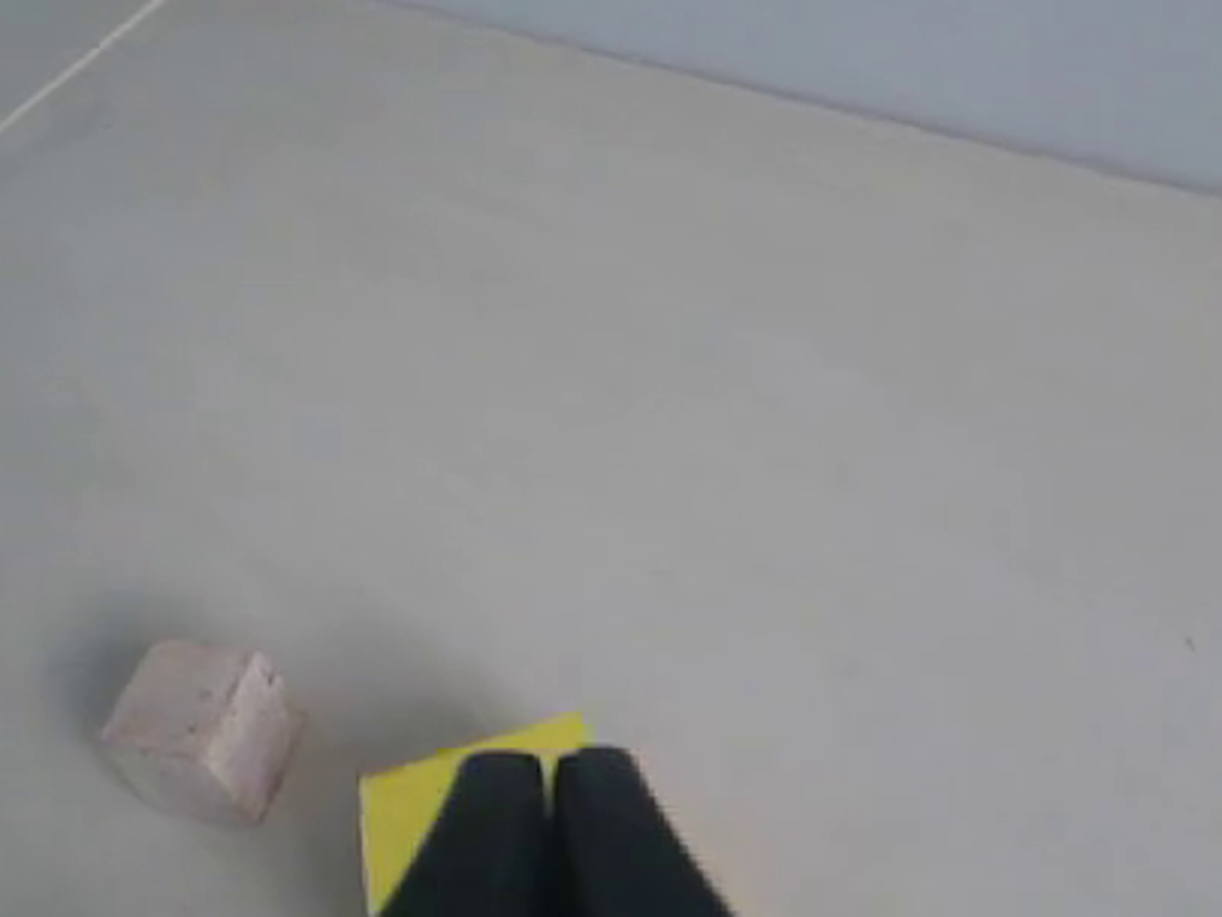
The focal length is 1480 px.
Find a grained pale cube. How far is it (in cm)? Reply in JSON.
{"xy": [203, 731], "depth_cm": 44.1}
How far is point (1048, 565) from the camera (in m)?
0.436
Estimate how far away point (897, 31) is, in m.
0.564
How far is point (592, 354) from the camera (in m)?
0.559
